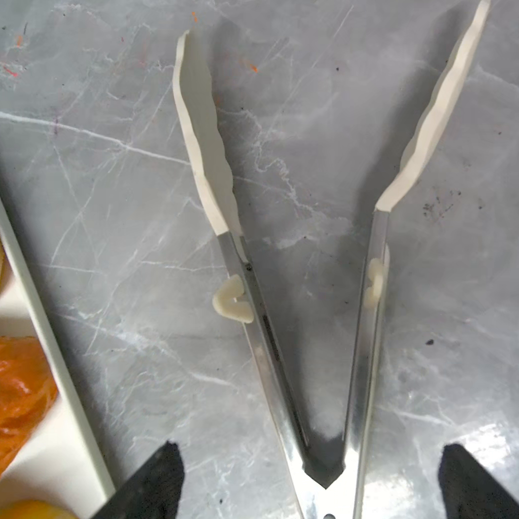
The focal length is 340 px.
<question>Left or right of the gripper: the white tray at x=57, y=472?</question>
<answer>Left.</answer>
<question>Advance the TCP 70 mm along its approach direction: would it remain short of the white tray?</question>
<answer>Nope.</answer>
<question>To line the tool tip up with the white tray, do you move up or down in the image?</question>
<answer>Down.</answer>
